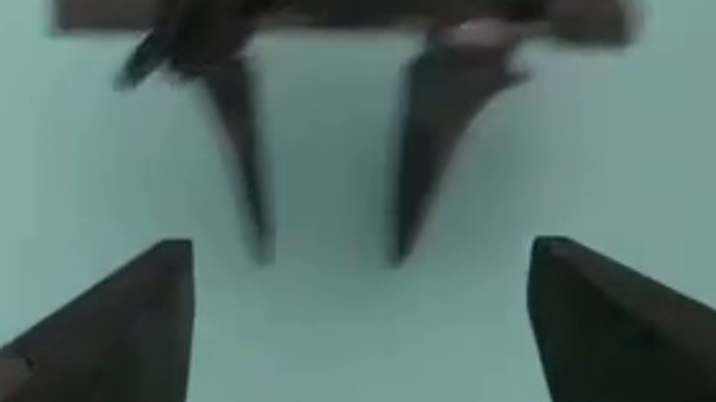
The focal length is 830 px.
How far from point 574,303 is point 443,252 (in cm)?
23.2

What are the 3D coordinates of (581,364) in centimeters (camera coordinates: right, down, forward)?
(2.4, 1.8, 9.5)

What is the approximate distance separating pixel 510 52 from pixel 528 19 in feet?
0.039

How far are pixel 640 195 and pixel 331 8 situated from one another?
0.519 ft

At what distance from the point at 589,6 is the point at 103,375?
22.6 centimetres

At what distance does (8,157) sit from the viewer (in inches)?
13.08

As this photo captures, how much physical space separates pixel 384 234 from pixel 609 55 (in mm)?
129

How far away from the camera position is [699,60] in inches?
14.33

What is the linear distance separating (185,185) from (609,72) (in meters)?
0.186

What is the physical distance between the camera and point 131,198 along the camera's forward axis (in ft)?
1.076

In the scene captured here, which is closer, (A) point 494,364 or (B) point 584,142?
(A) point 494,364

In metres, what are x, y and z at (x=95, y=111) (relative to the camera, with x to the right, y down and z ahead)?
(-0.112, -0.038, 0.343)

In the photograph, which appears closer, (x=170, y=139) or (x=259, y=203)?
(x=259, y=203)

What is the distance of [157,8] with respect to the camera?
24.2 centimetres

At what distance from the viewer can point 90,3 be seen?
0.775 feet

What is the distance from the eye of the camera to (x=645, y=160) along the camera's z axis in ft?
1.131

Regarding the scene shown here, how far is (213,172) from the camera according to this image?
334 mm

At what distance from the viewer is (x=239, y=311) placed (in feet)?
1.026

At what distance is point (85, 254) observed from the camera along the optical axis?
31.8 cm

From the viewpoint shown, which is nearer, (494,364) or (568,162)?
(494,364)

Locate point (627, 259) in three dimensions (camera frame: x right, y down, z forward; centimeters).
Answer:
(10.2, 2.1, 32.8)
